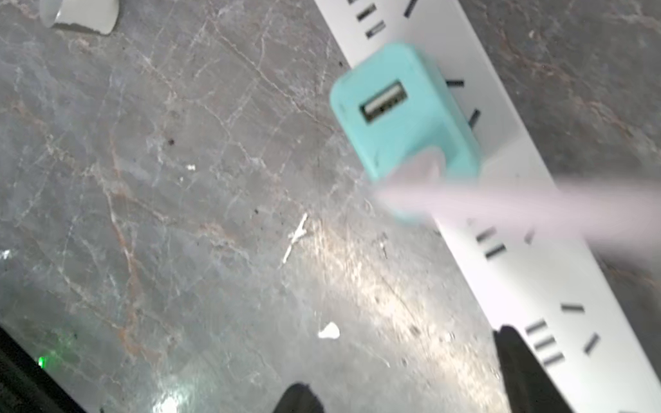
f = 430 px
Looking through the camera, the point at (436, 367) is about 0.196 m away.
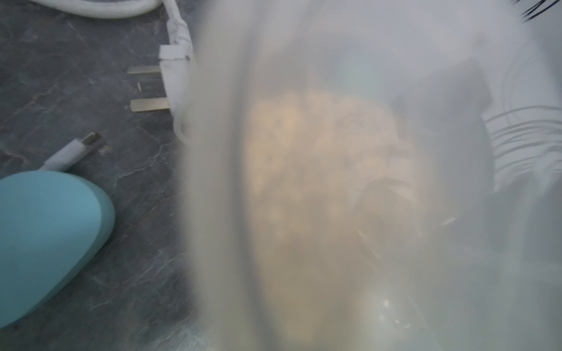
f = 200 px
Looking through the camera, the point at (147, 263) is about 0.110 m away.
